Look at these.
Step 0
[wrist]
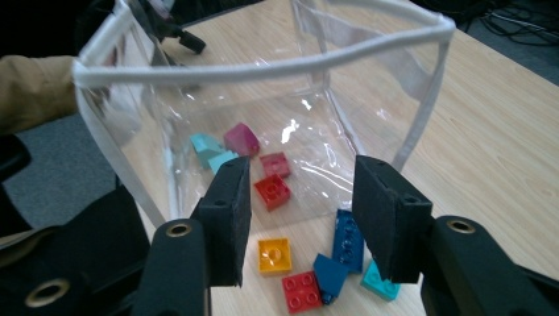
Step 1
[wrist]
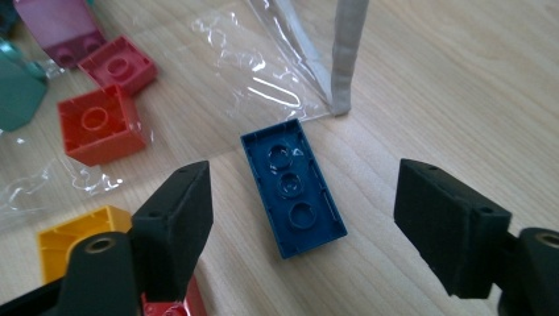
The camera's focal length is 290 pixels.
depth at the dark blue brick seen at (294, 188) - 14.0cm
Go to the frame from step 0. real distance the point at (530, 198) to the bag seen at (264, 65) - 35.7cm
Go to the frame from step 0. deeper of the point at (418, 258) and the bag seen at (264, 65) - the bag seen at (264, 65)
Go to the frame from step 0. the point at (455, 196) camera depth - 33.1cm
